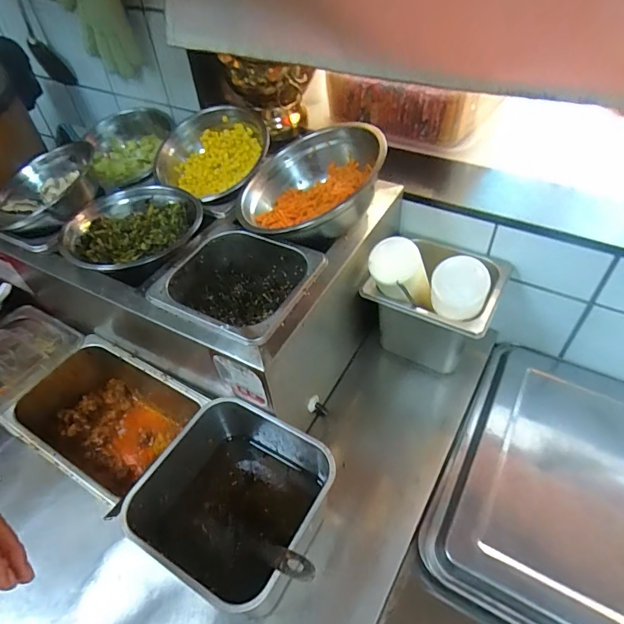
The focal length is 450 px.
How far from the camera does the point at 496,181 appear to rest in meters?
0.785

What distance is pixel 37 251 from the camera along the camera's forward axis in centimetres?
61.4

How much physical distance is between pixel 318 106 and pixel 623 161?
1.847 ft

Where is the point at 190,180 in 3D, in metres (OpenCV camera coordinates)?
(-0.194, -0.210, 0.711)

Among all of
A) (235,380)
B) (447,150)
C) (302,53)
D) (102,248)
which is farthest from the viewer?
(302,53)

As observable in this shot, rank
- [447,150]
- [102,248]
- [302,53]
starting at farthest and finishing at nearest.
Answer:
[302,53] → [447,150] → [102,248]

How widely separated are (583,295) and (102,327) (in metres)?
0.694

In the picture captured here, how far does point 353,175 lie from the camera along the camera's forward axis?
62.9cm

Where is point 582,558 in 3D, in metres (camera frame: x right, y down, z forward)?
(0.305, 0.278, 0.502)

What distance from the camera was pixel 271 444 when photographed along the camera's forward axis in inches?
21.78

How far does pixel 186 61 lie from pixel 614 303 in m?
0.727

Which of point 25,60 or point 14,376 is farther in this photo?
point 25,60

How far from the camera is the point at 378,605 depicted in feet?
1.606

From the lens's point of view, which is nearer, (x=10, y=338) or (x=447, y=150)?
(x=10, y=338)

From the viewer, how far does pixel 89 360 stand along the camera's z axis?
65.2cm

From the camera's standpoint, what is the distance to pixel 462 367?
2.269ft

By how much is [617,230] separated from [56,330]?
3.027 ft

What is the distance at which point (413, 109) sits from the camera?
0.710m

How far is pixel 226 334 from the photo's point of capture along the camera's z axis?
0.479 m

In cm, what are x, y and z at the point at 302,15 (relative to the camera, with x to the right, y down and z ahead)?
(-1.6, -50.4, 75.7)

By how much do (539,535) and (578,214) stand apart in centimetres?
54.3

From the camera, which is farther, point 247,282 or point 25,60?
point 25,60

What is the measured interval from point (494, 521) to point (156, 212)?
1.997 ft
